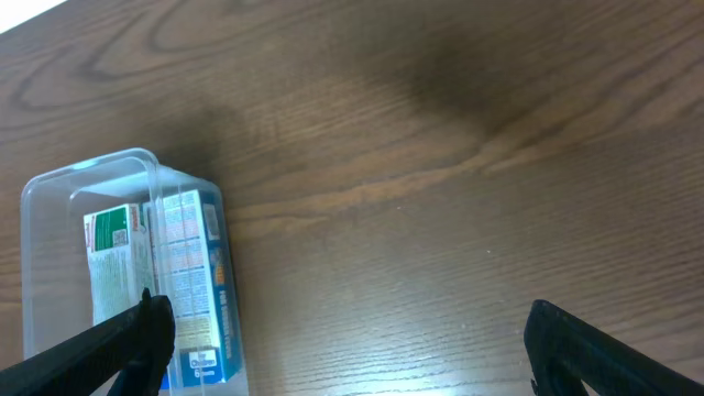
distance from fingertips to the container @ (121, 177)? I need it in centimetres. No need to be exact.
28 centimetres
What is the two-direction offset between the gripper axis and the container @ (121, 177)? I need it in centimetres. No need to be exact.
left by 19 centimetres and down by 4 centimetres
